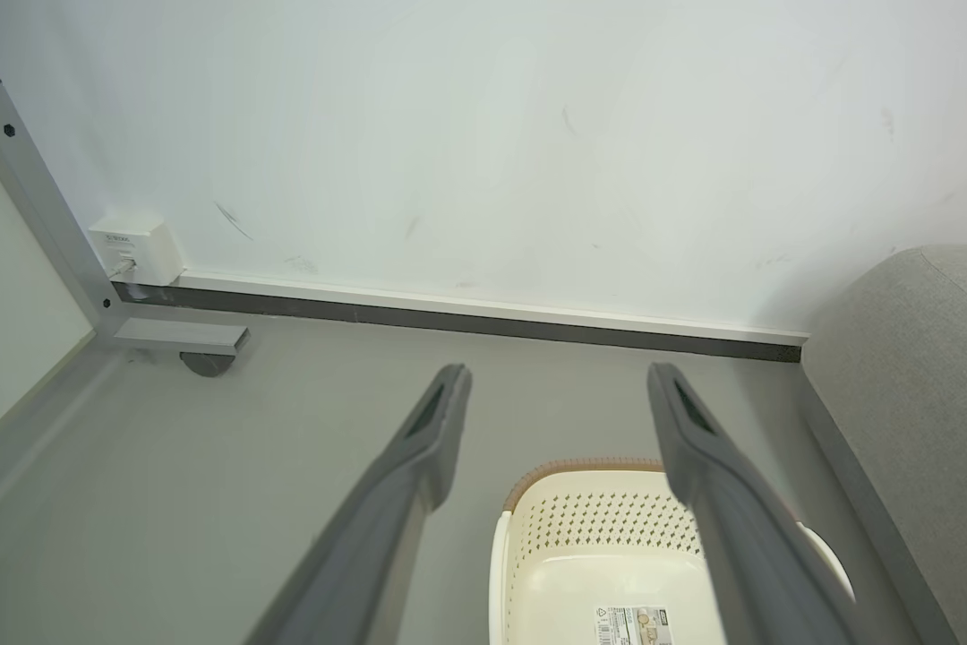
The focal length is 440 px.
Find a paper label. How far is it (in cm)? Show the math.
Location: (620, 621)
Edges: (596, 625), (668, 625)
Size in pixels = 668 - 596 = 72 px
Actual size ≈ 8.1 cm
Distance = focal length × actual size / size in pixels = 440 × 8.1 / 72 = 49.5 cm
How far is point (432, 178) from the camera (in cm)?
61.6
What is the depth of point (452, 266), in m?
0.711
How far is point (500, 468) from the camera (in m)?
0.603
